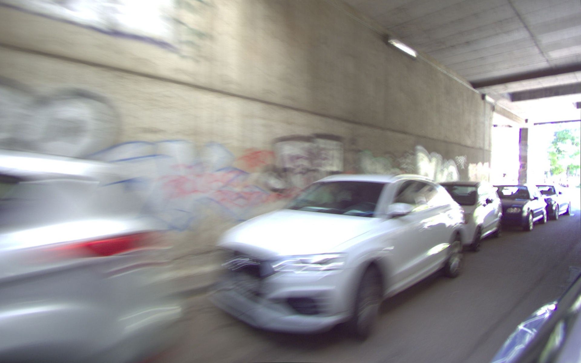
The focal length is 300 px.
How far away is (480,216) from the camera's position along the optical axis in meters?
6.49

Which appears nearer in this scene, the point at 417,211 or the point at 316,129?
the point at 417,211

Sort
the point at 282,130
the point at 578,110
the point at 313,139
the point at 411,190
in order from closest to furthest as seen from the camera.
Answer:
the point at 411,190, the point at 282,130, the point at 313,139, the point at 578,110

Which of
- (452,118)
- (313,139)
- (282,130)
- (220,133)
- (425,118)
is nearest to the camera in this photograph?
(220,133)

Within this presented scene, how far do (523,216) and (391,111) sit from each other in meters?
5.19

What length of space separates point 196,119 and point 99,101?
1.23 metres

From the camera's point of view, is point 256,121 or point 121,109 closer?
point 121,109

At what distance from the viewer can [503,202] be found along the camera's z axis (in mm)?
8189

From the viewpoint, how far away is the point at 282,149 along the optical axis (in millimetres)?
5528

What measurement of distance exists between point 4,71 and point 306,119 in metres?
4.33

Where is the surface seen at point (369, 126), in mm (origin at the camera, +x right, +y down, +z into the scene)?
(2046, -1215, 7391)

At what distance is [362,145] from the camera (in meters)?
7.14

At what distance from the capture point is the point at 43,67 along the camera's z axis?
10.8 feet

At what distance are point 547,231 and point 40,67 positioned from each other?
1219 centimetres

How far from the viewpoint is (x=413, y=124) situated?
8.84 m

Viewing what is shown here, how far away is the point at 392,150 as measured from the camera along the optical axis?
318 inches

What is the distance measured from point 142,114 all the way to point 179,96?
0.58 metres

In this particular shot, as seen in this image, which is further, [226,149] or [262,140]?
[262,140]

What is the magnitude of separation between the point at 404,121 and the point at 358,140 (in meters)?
2.27

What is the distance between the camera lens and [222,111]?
4.69 metres

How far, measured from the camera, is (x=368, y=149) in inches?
288

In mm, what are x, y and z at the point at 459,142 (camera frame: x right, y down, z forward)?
(6455, -1265, 11221)

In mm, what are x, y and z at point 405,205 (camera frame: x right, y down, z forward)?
(1357, 303, 3437)
